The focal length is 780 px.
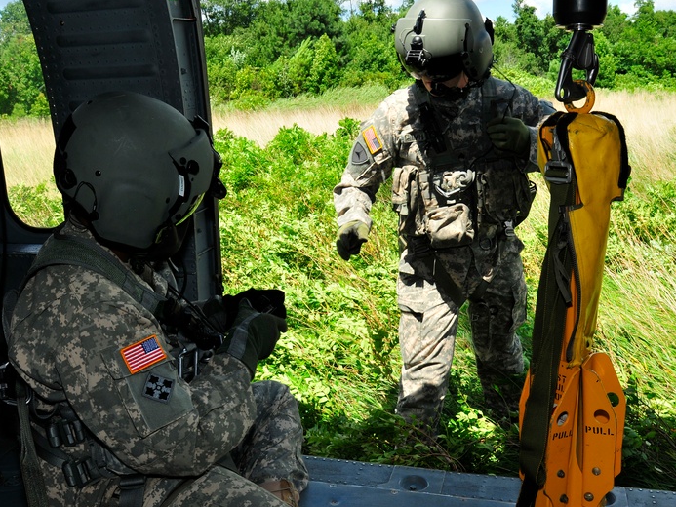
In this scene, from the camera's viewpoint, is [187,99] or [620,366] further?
[620,366]

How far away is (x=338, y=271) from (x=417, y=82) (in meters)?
2.57

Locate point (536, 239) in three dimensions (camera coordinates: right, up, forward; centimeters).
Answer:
(165, 12, 645)

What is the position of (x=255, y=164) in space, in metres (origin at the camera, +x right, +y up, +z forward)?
(-0.96, 1.03, 9.05)

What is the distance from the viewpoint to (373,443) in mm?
3788

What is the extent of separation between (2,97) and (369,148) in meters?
1.93

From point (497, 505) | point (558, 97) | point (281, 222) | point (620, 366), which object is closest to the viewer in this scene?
point (558, 97)

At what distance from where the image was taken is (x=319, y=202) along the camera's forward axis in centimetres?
772

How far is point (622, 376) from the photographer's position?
4273 millimetres

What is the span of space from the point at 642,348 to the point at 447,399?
48.4 inches

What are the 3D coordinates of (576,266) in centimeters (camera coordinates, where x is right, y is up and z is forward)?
(66, -4, 216)

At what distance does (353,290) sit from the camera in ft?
18.5

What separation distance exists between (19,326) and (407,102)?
7.44ft

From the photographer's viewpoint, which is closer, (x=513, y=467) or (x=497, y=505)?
(x=497, y=505)

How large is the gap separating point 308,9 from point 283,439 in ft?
85.3

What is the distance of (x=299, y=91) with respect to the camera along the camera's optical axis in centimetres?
2210

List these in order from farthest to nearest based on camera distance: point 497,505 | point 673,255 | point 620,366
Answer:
1. point 673,255
2. point 620,366
3. point 497,505

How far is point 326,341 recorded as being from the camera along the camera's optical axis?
492 cm

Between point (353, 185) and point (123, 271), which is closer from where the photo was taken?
point (123, 271)

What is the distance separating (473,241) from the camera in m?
3.77

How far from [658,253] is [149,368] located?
4655 mm

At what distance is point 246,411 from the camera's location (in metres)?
2.26

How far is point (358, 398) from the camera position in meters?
4.45
